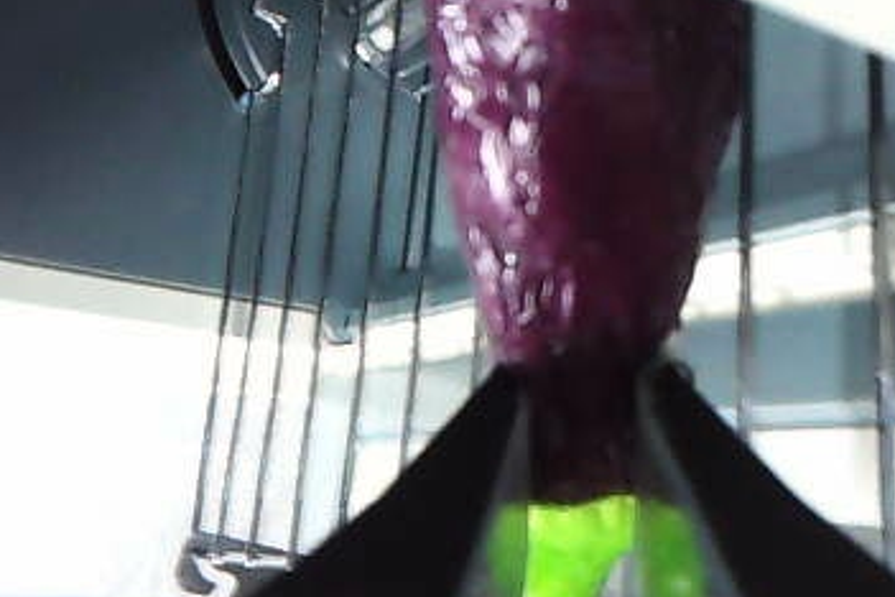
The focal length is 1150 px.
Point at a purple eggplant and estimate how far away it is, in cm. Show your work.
Position in the image: (587, 65)
Endpoints: (450, 186), (712, 186)
Apparent size = 712 - 450 = 262 px
Physical size ≈ 2.7 cm
Depth = focal length · physical size / apparent size = 1150 · 2.7 / 262 = 11.9 cm
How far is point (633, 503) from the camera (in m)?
0.124
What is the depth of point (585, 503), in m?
0.123
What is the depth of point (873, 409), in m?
0.184
